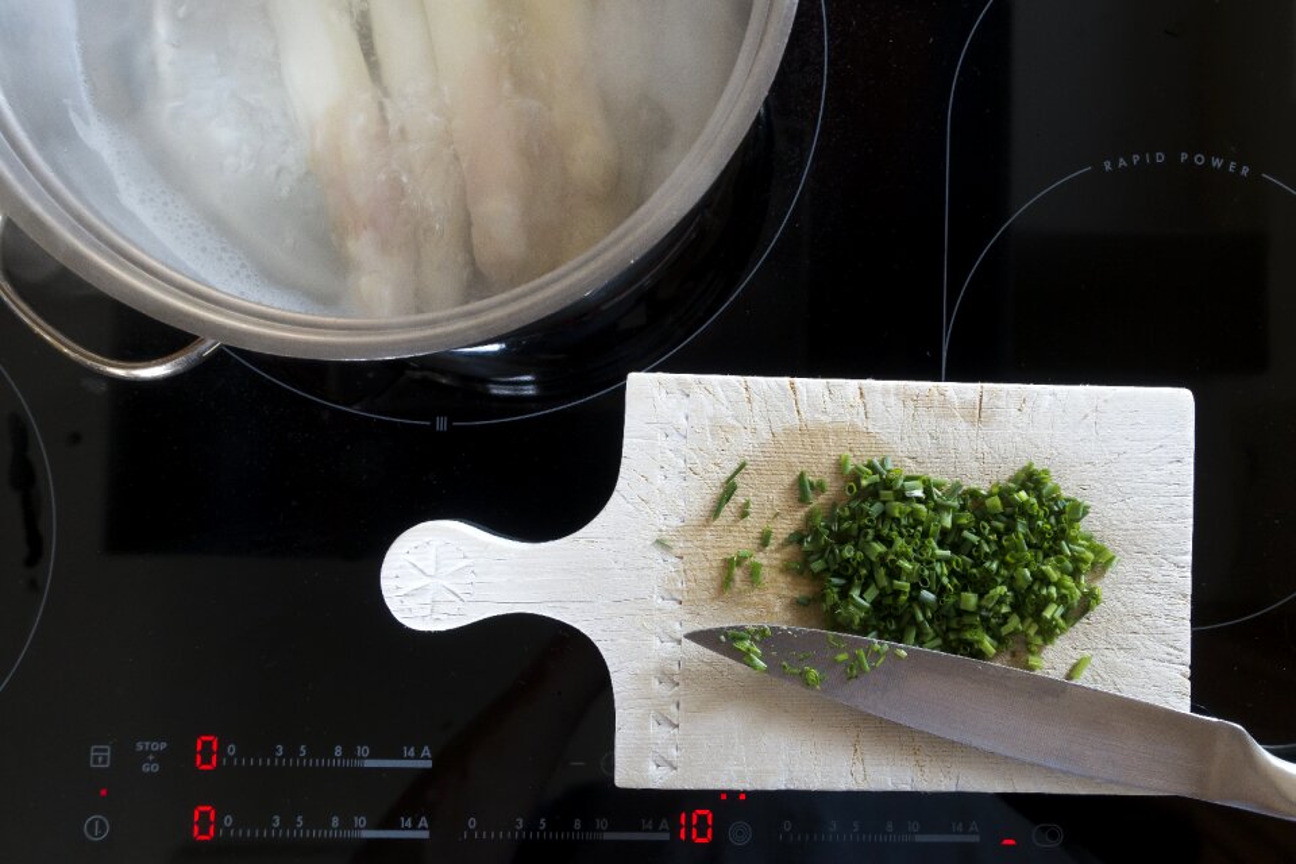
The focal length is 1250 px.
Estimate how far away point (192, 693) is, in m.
0.400
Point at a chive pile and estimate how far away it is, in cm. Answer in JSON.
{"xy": [949, 560], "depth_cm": 38.2}
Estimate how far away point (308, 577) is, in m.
0.400
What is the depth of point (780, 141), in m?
0.402
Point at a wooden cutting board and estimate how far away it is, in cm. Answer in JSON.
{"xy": [780, 442], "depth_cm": 39.0}
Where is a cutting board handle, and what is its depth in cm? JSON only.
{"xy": [517, 577], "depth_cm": 38.0}
